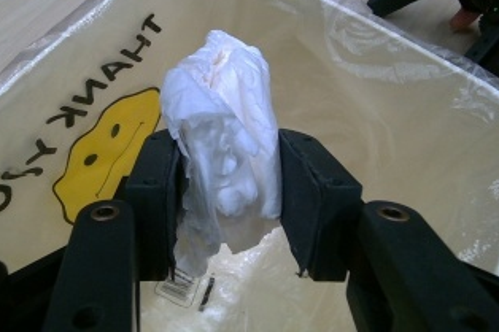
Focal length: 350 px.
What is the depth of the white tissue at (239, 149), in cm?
9.8
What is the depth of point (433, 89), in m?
0.128
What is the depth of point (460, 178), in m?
0.129
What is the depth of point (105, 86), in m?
0.165
